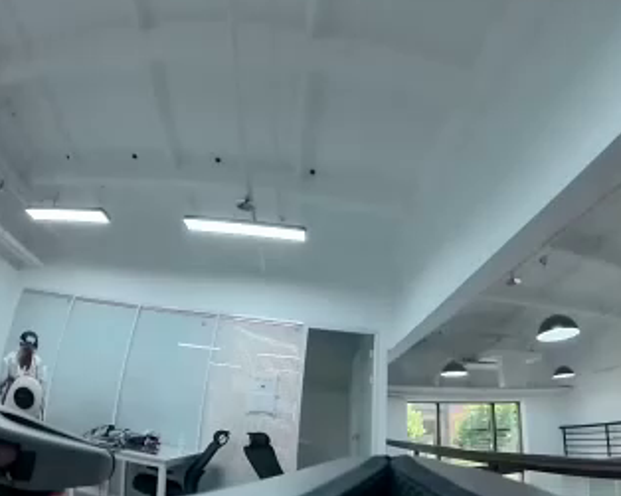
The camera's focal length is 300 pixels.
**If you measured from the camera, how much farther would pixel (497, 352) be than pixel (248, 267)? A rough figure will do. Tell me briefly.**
Estimated 1.0 m.

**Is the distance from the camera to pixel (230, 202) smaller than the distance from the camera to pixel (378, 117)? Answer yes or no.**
no

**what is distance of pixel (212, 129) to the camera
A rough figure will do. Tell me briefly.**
Somewhere near 3.2 m.

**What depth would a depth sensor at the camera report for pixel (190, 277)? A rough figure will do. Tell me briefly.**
4.0 m from the camera.

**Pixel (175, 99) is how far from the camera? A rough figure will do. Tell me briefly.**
Close to 2.9 m.

